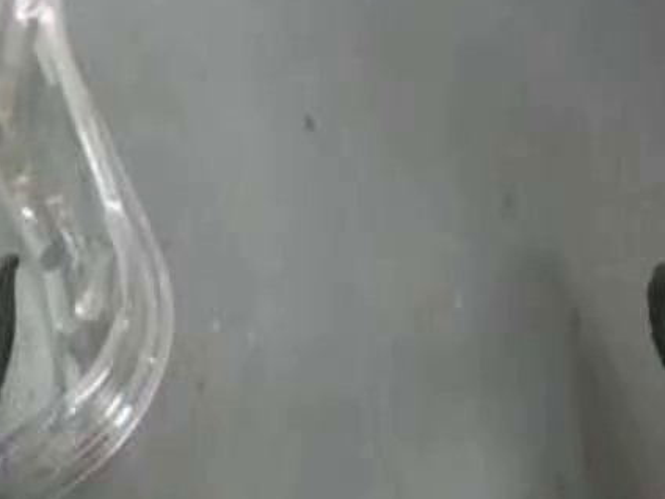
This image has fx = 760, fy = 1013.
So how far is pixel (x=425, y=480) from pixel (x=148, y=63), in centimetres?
9.9 centimetres
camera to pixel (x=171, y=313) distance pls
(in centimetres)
14.9 centimetres
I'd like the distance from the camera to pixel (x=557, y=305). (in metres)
0.151 metres
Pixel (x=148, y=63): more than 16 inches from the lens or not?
no
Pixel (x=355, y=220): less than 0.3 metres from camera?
yes
